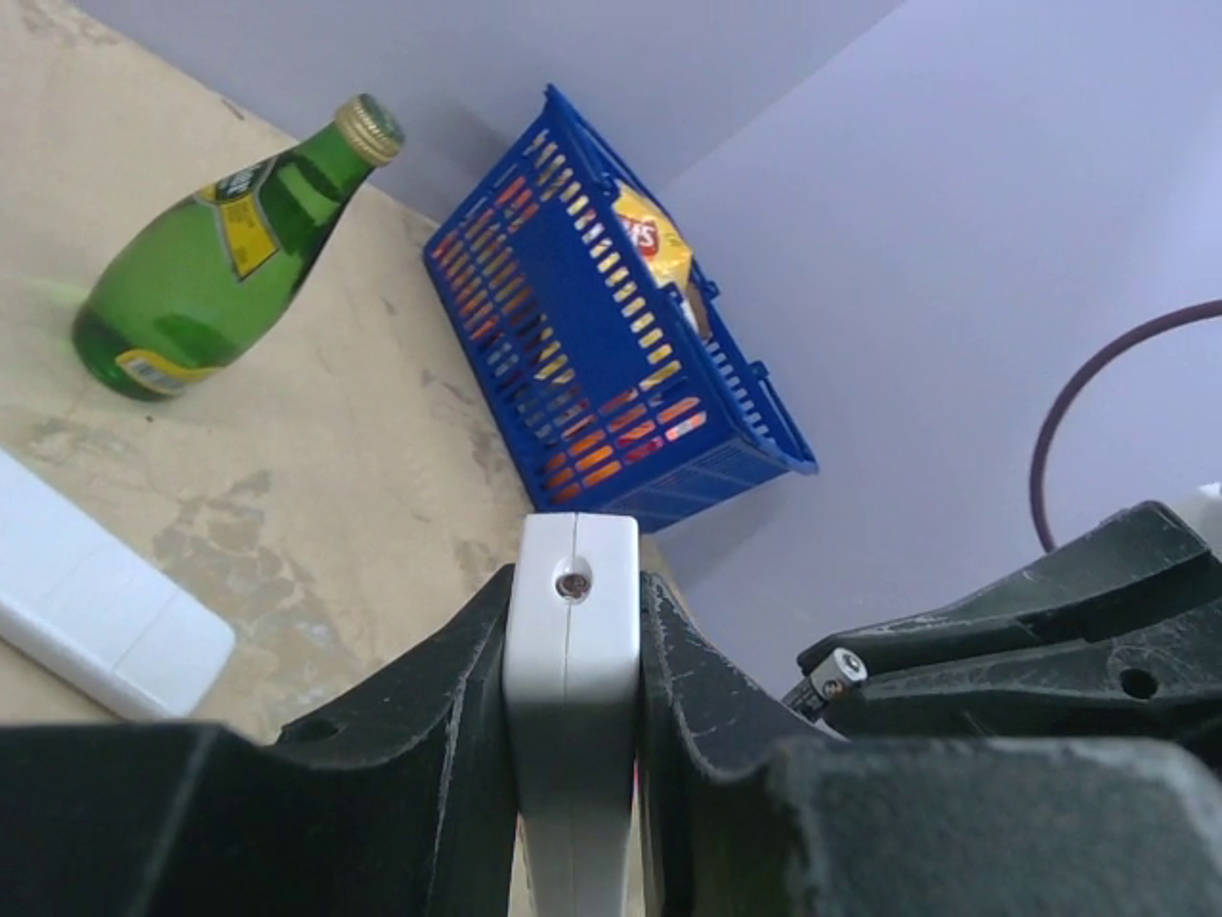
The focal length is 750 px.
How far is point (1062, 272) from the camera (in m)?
0.753
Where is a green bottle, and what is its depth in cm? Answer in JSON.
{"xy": [210, 276], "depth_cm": 32.7}
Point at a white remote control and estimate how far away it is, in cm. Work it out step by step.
Position in the image: (90, 612)
Edges: (37, 659), (123, 545)
Span in the image = √((123 − 37)² + (659 − 545)²) = 143 px
True span ≈ 5.2 cm
Depth = focal length × true span ÷ span in the image = 750 × 5.2 ÷ 143 = 27.3 cm
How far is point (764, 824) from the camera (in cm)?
3.7
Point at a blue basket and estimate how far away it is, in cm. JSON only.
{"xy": [638, 419], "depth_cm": 61.8}
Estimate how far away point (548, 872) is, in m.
0.137
